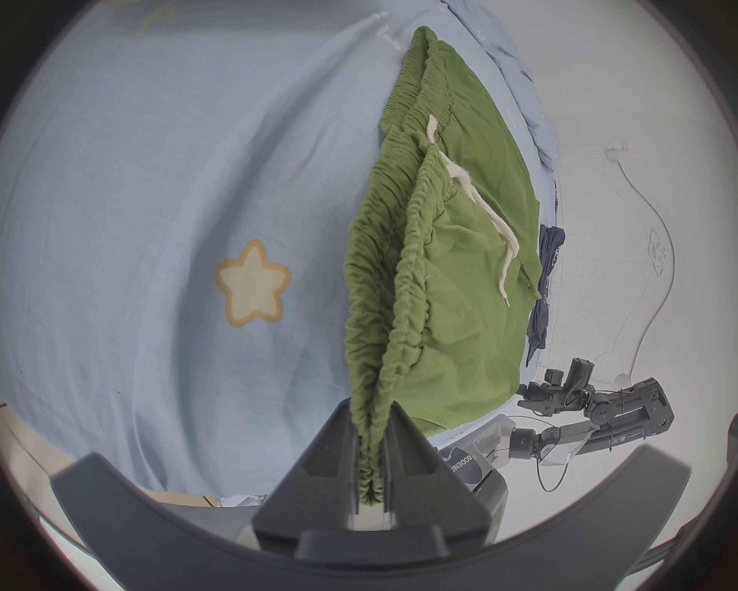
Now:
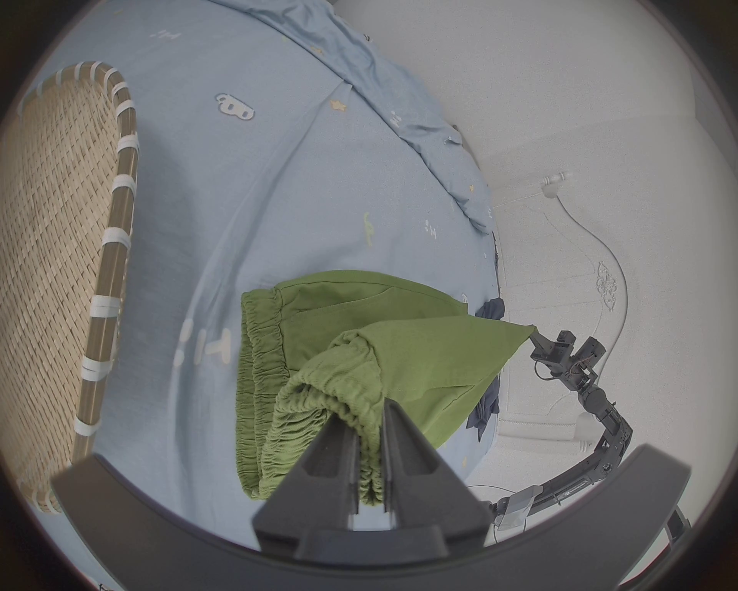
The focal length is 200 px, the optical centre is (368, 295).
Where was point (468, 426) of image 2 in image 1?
[527, 334]
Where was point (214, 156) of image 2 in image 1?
out of view
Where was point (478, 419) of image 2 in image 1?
[534, 333]
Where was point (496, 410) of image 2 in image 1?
[544, 344]
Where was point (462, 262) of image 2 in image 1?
[534, 170]
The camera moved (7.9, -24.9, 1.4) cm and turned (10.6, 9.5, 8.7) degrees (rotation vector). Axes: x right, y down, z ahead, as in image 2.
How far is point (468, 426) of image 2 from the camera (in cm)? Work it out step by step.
Match in image 1: (527, 334)
Lens distortion: too large to triangulate
Estimated depth ≈ 46.5 cm
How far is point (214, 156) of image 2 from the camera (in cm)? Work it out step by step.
Match in image 1: out of view, so can't triangulate
Estimated depth ≈ 13.1 cm
